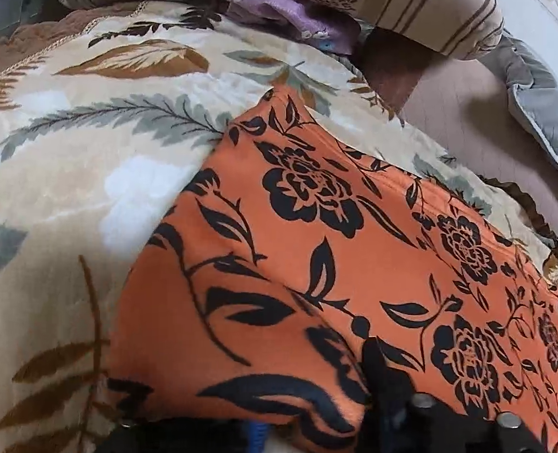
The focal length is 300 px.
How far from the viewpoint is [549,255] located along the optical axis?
37.9 cm

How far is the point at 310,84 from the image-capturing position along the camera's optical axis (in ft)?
1.134

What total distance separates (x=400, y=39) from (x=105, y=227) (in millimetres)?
510

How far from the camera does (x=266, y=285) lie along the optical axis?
0.337 ft

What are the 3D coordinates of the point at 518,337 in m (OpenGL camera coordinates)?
(0.208, -0.091, -0.181)

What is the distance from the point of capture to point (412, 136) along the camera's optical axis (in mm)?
393

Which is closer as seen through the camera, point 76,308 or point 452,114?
point 76,308

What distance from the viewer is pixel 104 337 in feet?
0.342

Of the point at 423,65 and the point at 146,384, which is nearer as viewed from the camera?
the point at 146,384

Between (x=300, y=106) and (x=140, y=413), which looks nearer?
(x=140, y=413)

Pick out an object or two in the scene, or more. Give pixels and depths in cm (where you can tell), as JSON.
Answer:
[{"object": "folded cloth", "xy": [366, 266], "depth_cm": 15.1}, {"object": "blanket", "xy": [43, 208]}]

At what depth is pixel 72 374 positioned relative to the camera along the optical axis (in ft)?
0.286

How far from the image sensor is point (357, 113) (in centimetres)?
35.4

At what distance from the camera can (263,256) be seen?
0.133m

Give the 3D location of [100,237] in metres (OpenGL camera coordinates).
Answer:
(-0.091, -0.002, -0.130)

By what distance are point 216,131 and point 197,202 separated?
0.353 ft

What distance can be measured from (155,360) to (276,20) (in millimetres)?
437

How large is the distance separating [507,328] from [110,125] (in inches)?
13.80
